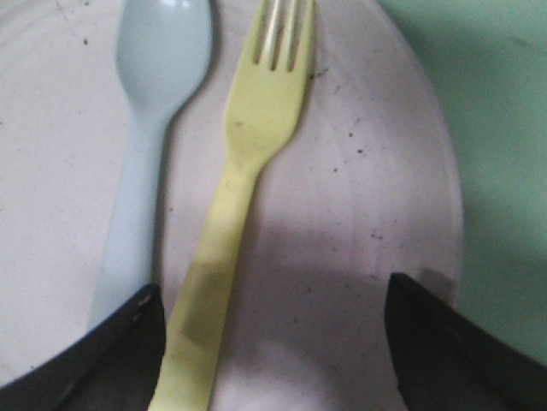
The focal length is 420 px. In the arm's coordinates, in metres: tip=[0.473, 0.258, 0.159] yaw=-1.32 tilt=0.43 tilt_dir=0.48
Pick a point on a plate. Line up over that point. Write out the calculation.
Plate: at (355, 205)
Spot straight below the gripper: (288, 295)
Gap right in the image ~ 0.023 m
Gap up in the image ~ 0.030 m
Image right, in the arm's axes = (cos(yaw), sin(yaw)) = (cos(-1.32), sin(-1.32)) = (0.248, -0.969)
Image up, in the arm's axes = (-sin(yaw), cos(yaw)) = (0.969, 0.248)
Move = gap right * image right + gap up * image up = 0.023 * (0.248, -0.969) + 0.030 * (0.969, 0.248) = (0.035, -0.015) m
New position = tip + move = (0.473, 0.258) + (0.035, -0.015) = (0.508, 0.243) m
Length of the move = sqrt(0.035**2 + (-0.015)**2) = 0.038 m
Already lined up (within 0.02 m)? 0.038 >= 0.02, so no
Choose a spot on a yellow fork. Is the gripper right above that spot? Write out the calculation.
Yellow fork: at (268, 86)
Spot straight below the gripper: (288, 295)
Gap right in the image ~ -0.004 m
Gap up in the image ~ 0.069 m
Image right, in the arm's axes = (cos(yaw), sin(yaw)) = (cos(-1.32), sin(-1.32)) = (0.248, -0.969)
Image up, in the arm's axes = (-sin(yaw), cos(yaw)) = (0.969, 0.248)
Move = gap right * image right + gap up * image up = -0.004 * (0.248, -0.969) + 0.069 * (0.969, 0.248) = (0.066, 0.021) m
New position = tip + move = (0.473, 0.258) + (0.066, 0.021) = (0.539, 0.279) m
Length of the move = sqrt(0.066**2 + 0.021**2) = 0.069 m
Lined up (within 0.02 m)? 0.069 >= 0.02, so no
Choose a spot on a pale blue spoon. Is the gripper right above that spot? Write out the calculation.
Pale blue spoon: at (166, 34)
Spot straight below the gripper: (288, 295)
Gap right in the image ~ -0.037 m
Gap up in the image ~ 0.087 m
Image right, in the arm's axes = (cos(yaw), sin(yaw)) = (cos(-1.32), sin(-1.32)) = (0.248, -0.969)
Image up, in the arm's axes = (-sin(yaw), cos(yaw)) = (0.969, 0.248)
Move = gap right * image right + gap up * image up = -0.037 * (0.248, -0.969) + 0.087 * (0.969, 0.248) = (0.075, 0.057) m
New position = tip + move = (0.473, 0.258) + (0.075, 0.057) = (0.548, 0.315) m
Length of the move = sqrt(0.075**2 + 0.057**2) = 0.094 m
Lined up (within 0.02 m)? 0.094 >= 0.02, so no
